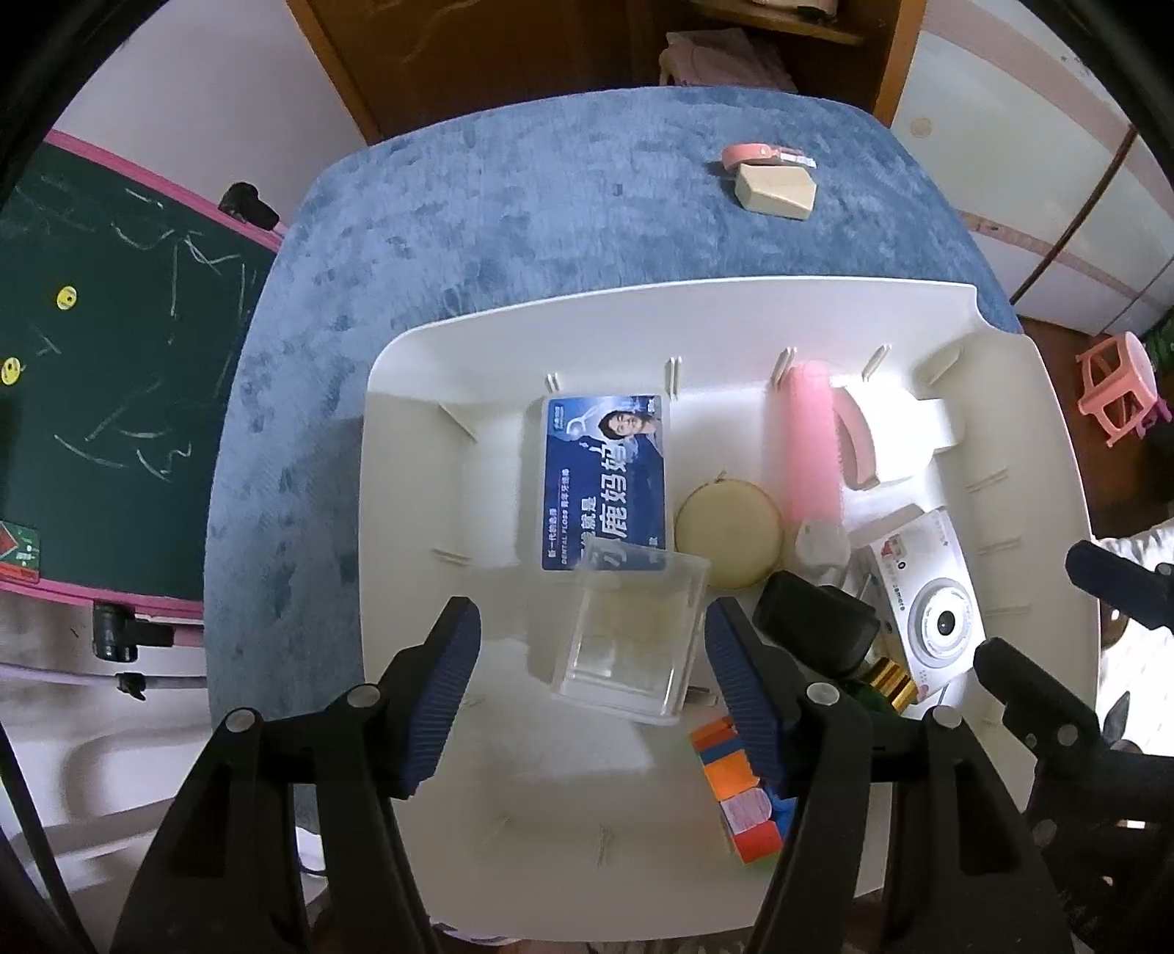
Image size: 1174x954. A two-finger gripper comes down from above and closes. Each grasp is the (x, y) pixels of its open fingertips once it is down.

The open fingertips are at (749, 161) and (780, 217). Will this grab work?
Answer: Yes

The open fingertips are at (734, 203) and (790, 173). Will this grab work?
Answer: No

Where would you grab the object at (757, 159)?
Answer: [[717, 159], [821, 209]]

